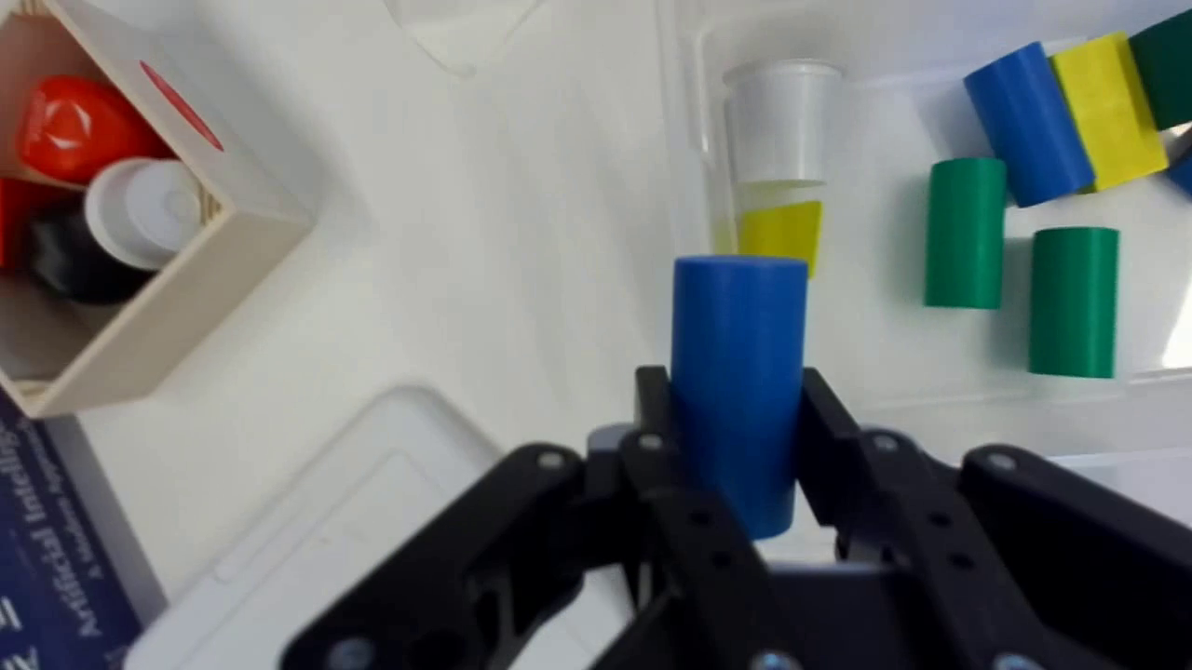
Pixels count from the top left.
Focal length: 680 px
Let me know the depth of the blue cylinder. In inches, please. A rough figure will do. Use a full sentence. The blue cylinder sits 6 inches from the camera.
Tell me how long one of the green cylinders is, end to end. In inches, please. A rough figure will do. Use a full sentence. The maximum extent of one of the green cylinders is roughly 2 inches.
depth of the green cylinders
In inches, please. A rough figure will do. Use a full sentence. The distance between the lens and the green cylinders is 11 inches.
